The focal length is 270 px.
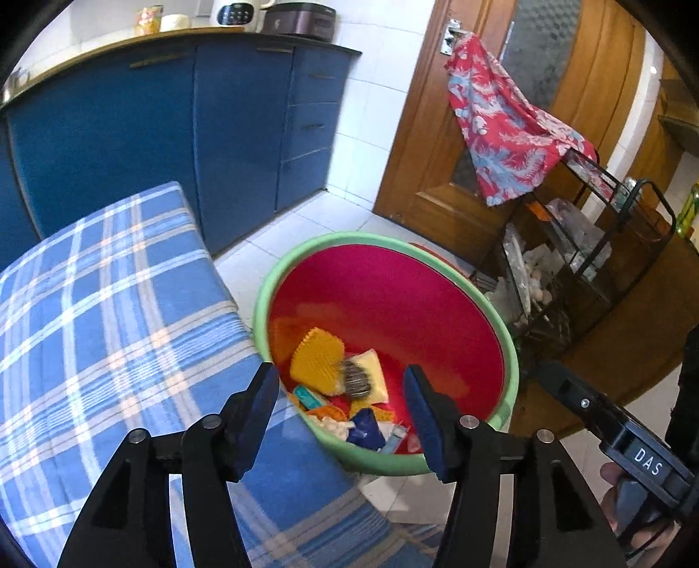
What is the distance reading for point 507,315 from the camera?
0.790 m

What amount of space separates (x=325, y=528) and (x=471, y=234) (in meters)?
1.237

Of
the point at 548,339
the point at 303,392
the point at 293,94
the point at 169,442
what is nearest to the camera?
the point at 169,442

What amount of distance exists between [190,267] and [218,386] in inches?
4.27

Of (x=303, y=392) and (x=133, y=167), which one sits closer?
(x=303, y=392)

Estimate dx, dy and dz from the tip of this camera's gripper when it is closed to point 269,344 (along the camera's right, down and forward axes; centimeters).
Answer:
(-5.6, 0.0, 6.7)

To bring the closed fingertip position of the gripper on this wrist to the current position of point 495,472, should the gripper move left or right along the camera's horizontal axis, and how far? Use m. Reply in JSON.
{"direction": "right", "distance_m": 0.039}

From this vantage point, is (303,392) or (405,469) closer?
(405,469)

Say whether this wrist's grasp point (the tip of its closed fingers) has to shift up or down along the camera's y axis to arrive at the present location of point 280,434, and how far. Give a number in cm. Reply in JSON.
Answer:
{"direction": "down", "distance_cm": 4.2}

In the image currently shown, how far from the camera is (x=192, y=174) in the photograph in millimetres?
610

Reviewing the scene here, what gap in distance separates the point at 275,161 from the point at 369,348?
0.826 metres

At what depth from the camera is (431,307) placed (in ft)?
1.077

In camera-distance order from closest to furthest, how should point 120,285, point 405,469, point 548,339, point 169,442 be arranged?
point 169,442
point 405,469
point 120,285
point 548,339

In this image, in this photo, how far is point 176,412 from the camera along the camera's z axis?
12.8 centimetres

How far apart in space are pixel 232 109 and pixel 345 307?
68.0 cm

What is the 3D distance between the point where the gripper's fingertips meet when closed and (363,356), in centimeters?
30.4

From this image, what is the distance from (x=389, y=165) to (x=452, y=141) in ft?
1.041

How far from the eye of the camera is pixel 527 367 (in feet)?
2.612

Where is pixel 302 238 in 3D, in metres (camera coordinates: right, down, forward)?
(-0.168, -0.251, 1.096)

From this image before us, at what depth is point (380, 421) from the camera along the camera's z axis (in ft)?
1.176

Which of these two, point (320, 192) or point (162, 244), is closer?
point (162, 244)

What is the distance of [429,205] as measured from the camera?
3.741ft

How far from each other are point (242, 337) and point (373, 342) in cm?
26.8

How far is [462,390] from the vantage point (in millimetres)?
278

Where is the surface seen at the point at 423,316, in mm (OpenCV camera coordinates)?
(104, 24, 342)

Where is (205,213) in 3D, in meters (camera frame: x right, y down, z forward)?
(-0.439, -0.272, 0.746)

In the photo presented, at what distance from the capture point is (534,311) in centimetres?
66.0
